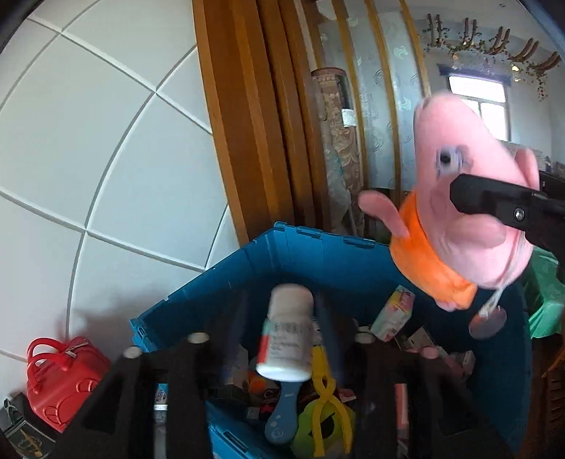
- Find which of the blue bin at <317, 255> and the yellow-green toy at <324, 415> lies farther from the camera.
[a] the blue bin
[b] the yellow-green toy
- a
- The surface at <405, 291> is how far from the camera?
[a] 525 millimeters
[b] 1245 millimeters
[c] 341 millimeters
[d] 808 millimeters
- c
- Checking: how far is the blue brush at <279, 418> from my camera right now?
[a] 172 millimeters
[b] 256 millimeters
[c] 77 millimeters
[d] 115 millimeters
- b
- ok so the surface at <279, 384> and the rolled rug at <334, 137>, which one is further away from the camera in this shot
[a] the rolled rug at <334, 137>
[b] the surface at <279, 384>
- a
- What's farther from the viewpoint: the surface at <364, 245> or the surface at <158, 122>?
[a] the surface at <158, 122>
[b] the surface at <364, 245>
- a
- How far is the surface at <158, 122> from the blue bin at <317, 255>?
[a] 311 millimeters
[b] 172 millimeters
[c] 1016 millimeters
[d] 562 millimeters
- d
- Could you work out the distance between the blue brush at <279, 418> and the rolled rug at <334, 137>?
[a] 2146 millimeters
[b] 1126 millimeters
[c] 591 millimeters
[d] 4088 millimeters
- b
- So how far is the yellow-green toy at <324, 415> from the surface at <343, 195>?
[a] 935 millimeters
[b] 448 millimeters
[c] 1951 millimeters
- a
